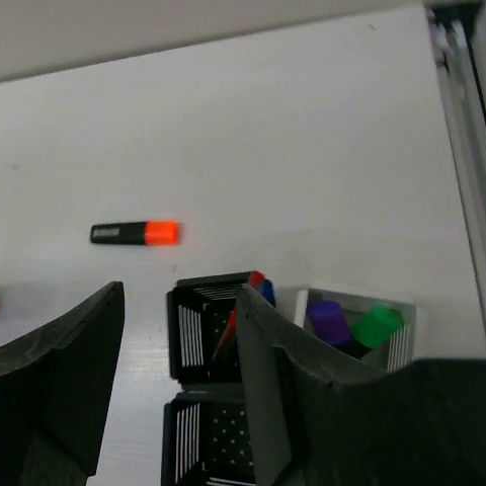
Prompt: how far forward along the tool axis is the orange highlighter relative to the finger tips
Response: 8.2 inches

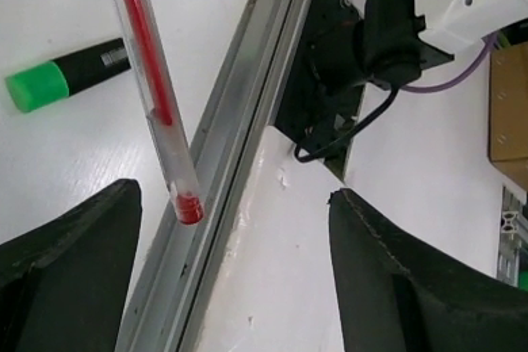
Prompt: how far forward along the tool axis is the green highlighter relative to the finger tips
Response: 7.2 inches

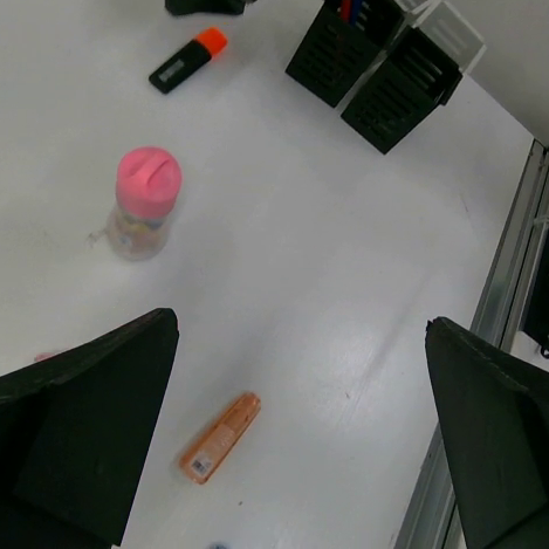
Prompt: how far forward along the tool axis is the pink cap relative to the finger tips
Response: 6.2 inches

